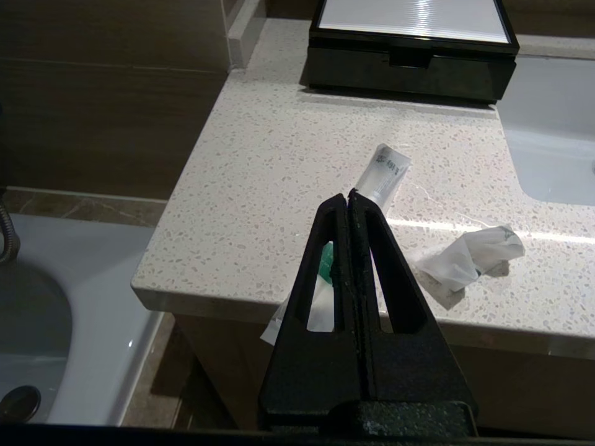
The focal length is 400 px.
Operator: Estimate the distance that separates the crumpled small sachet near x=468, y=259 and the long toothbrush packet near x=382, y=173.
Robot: ~11.0 cm
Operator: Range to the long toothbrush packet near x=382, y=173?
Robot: ~35.1 cm
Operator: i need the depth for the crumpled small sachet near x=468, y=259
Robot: ~28.0 cm
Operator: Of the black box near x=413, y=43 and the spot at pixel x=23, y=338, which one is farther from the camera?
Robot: The spot at pixel x=23, y=338
